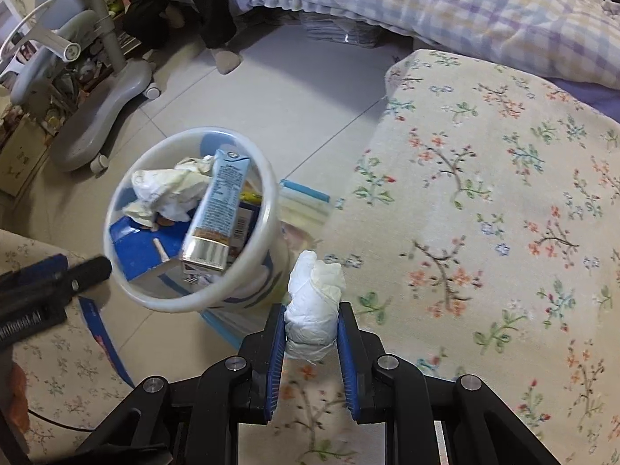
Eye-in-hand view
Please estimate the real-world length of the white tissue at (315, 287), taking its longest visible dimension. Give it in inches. close to 1.7 inches
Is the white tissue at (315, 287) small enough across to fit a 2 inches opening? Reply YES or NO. YES.
